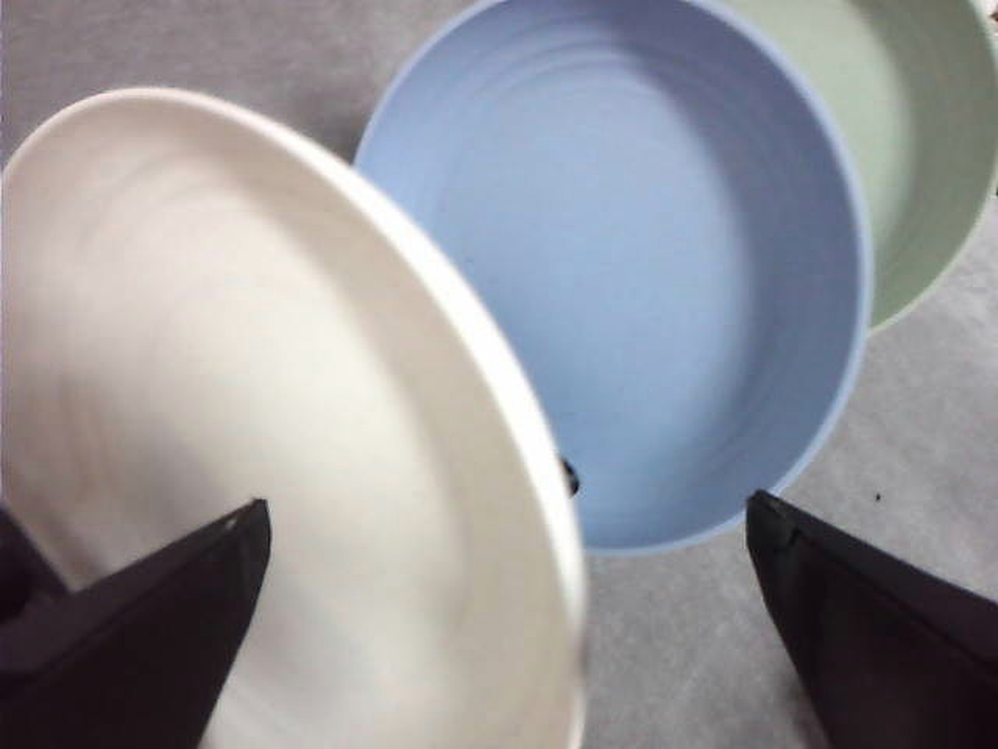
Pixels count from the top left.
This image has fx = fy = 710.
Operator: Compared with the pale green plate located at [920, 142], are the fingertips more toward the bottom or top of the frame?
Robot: Bottom.
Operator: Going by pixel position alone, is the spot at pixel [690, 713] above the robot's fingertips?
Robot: No.
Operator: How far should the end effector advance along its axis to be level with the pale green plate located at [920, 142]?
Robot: 21.8 cm.
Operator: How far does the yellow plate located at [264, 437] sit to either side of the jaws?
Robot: Left: 6.5 cm.
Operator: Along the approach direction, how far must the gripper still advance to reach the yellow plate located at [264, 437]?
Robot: 5.5 cm.
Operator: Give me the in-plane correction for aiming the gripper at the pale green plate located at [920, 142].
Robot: Right: 18.2 cm and up: 5.8 cm.
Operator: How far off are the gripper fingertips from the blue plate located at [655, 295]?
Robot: 14.9 cm.
